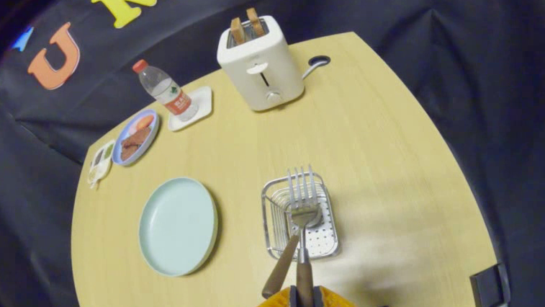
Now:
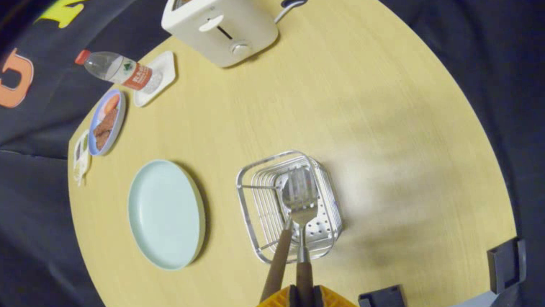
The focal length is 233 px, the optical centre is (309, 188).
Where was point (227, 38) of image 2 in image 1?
[265, 84]
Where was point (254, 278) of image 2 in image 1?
[250, 294]
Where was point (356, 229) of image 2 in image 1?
[351, 254]
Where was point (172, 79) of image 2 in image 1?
[207, 113]
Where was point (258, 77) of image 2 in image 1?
[284, 124]
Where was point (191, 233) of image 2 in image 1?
[200, 246]
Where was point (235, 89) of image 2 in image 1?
[263, 131]
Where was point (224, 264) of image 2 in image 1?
[223, 278]
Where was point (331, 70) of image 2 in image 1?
[344, 125]
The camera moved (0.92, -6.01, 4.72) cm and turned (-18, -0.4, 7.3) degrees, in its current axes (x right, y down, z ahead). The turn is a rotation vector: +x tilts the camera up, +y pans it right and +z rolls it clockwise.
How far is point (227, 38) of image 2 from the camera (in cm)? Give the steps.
Match in image 1: (265, 84)
Lens distortion: too large to triangulate
Depth by eye ≈ 24.5 cm
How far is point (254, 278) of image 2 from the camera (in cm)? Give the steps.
Match in image 1: (250, 294)
Lens distortion: too large to triangulate
Depth by eye ≈ 30.3 cm
